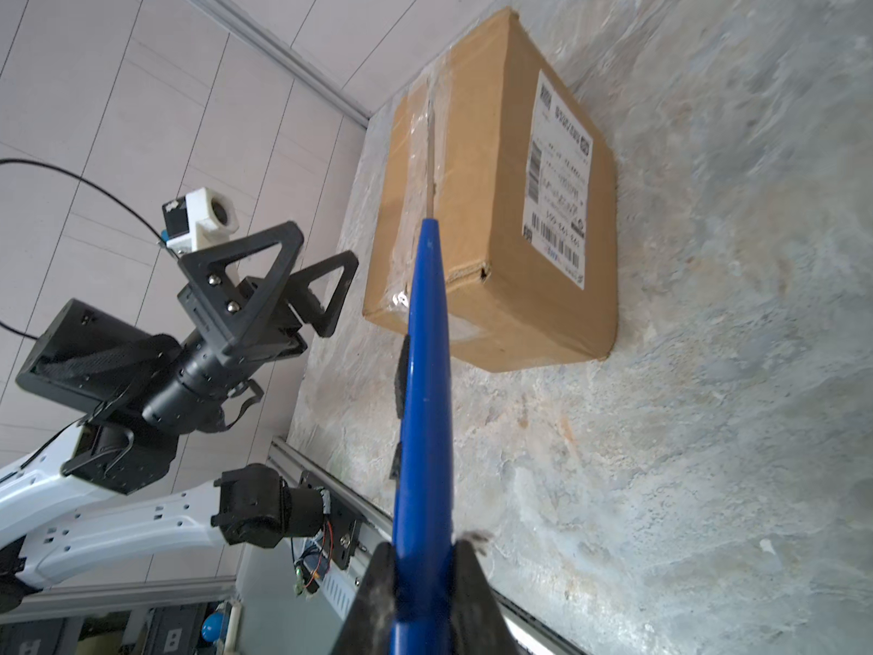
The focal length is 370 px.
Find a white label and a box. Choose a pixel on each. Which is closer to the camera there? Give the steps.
White label: at (561, 142), depth ≈ 26.4 cm
Box: at (513, 151), depth ≈ 22.5 cm
Compare the depths: 22.5 < 26.4
Answer: box
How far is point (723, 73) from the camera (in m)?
0.276
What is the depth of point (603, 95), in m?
0.357
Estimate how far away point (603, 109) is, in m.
0.353
